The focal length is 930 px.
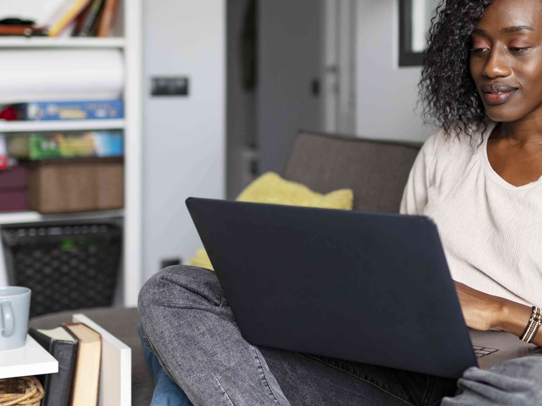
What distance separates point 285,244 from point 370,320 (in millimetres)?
154

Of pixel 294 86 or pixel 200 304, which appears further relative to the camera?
pixel 294 86

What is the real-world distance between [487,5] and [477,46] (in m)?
0.08

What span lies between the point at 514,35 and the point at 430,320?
0.61m

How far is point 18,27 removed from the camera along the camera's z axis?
302cm

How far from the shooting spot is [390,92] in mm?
2791

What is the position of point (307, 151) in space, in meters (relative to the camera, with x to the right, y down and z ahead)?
(0.10, -0.14, 2.56)

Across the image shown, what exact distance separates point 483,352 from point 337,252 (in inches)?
10.7

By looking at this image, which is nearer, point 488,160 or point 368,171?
point 488,160

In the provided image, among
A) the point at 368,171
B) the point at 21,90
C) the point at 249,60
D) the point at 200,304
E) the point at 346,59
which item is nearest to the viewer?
the point at 200,304

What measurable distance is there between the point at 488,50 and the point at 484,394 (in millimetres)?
679

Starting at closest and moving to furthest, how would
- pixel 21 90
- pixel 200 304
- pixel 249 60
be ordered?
pixel 200 304 → pixel 21 90 → pixel 249 60

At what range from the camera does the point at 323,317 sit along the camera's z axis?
4.29 feet

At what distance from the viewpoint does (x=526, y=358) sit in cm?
115

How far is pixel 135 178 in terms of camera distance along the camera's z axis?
3159 millimetres

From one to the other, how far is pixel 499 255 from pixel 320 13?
355 cm

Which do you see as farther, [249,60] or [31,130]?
[249,60]

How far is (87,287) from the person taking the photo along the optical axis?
3.22m

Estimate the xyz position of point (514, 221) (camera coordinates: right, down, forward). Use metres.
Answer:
(0.40, 0.03, 1.52)

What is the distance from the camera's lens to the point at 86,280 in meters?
3.22

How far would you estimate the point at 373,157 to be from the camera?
2.26 m

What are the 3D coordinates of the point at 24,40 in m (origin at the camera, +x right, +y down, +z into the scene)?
(-0.77, -0.51, 3.02)

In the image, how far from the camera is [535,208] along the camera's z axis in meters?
1.51
